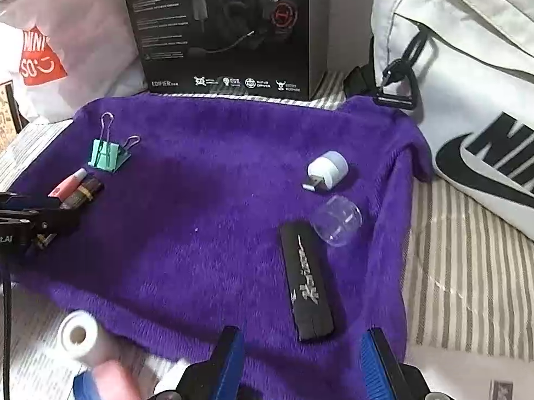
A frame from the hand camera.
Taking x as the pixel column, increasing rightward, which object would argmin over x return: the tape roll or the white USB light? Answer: the tape roll
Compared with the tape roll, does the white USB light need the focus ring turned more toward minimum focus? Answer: no
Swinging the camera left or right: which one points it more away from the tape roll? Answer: right
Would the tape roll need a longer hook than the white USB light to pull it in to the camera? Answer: no
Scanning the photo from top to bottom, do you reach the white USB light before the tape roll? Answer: yes
